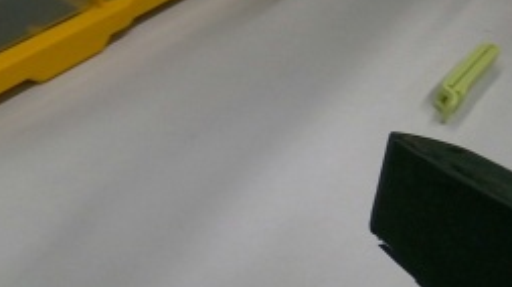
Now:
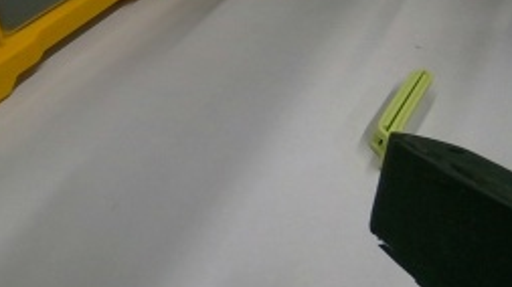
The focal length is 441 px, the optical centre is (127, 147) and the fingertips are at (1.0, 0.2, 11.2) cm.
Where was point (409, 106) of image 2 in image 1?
[474, 70]
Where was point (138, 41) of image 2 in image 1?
[216, 17]
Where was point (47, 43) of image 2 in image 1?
[138, 11]
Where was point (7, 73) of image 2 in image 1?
[101, 31]
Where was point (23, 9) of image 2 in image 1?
out of view
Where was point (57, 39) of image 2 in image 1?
[146, 9]
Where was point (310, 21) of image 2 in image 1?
[379, 8]
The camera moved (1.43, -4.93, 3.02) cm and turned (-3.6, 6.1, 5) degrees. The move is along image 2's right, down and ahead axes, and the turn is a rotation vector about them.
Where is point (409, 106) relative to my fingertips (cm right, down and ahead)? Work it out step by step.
Same point in image 1: (474, 70)
Lens distortion: small
Corrected for the turn = (474, 70) rotated by (3.6, -6.1, -5) degrees = (399, 21)
Disparity in y = 21 - 106 = -85 px
Pixels from centre = 21 - 147 = -126 px
Depth = (focal length × move down - pixels from centre × move ahead) / disparity = (441 × (-4.93) - (-126) × 3.02) / (-85) = (-2174.13 - (-380.52)) / (-85) = -1793.61 / (-85) = 21.1 cm
Right of the camera = (x - centre x) × depth / focal length = (409 - 127) × 21.1 / 441 = 13.5 cm
Down from the camera = (y - centre y) × depth / focal length = (106 - 147) × 21.1 / 441 = -2.0 cm
From the fingertips = (right, down, depth) - fingertips = (13.5, -2.0, 21.1) - (1.0, 0.2, 11.2) = (12.5, -2.2, 9.9) cm
Would closing now pinch that exact spot? no
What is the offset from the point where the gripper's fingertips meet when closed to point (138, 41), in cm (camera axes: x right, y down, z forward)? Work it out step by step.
Same point in image 1: (216, 17)
Lens distortion: small
Corrected for the turn = (216, 17) rotated by (3.6, -6.1, -5) degrees = (157, -17)
Disparity in y = -17 - 41 = -58 px
Pixels from centre = -17 - 147 = -164 px
Depth = (focal length × move down - pixels from centre × move ahead) / disparity = (441 × (-4.93) - (-164) × 3.02) / (-58) = (-2174.13 - (-495.28)) / (-58) = -1678.85 / (-58) = 28.9 cm
Right of the camera = (x - centre x) × depth / focal length = (138 - 127) × 28.9 / 441 = 0.7 cm
Down from the camera = (y - centre y) × depth / focal length = (41 - 147) × 28.9 / 441 = -6.9 cm
From the fingertips = (right, down, depth) - fingertips = (0.7, -6.9, 28.9) - (1.0, 0.2, 11.2) = (-0.3, -7.1, 17.7) cm
Would closing now pinch that exact spot? no
